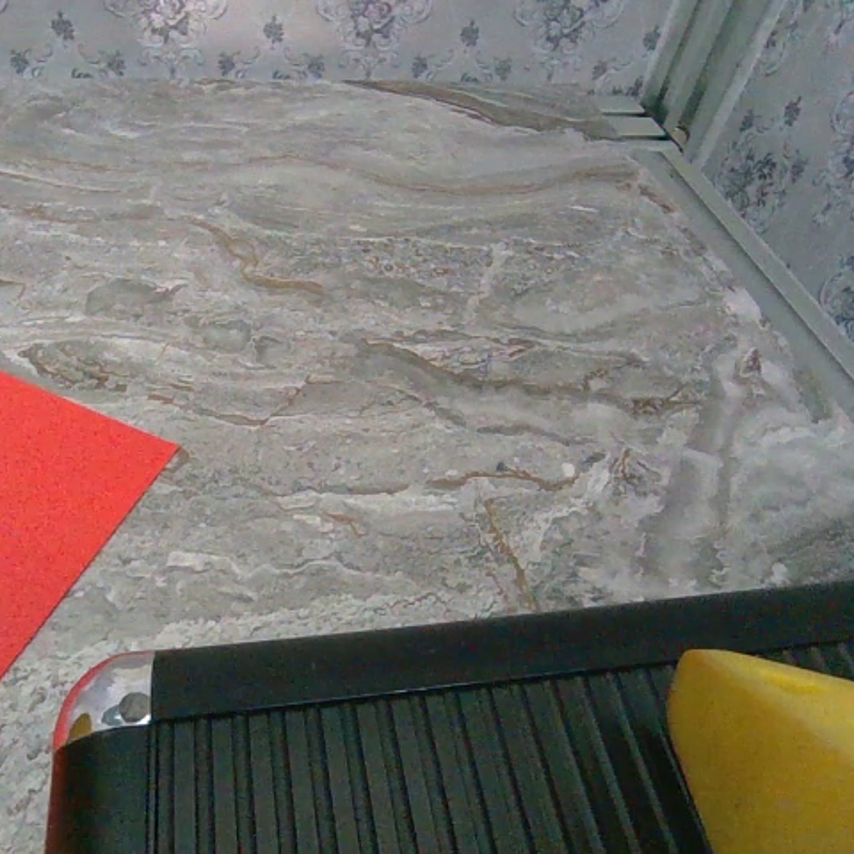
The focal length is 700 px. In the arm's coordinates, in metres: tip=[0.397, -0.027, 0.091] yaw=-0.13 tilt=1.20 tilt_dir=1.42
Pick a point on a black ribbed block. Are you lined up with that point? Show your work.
Black ribbed block: at (465, 767)
Going straight down, the gripper lands at: (329, 710)
Offset right in the picture ≈ 0.019 m
Offset up in the picture ≈ -0.007 m
Picture right, in the arm's axes = (cos(yaw), sin(yaw)) = (cos(-0.13), sin(-0.13)) = (0.992, -0.130)
Picture up, in the arm's axes = (-sin(yaw), cos(yaw)) = (0.130, 0.992)
Move = offset right × picture right + offset up × picture up = 0.019 × (0.992, -0.130) + (-0.007) × (0.130, 0.992) = (0.018, -0.009) m
New position = tip + move = (0.397, -0.027) + (0.018, -0.009) = (0.415, -0.036) m
Length of the move = √(0.018² + (-0.009)²) = 0.02012 m
Lined up (within 0.02 m)? 0.02012 ≥ 0.02, so no
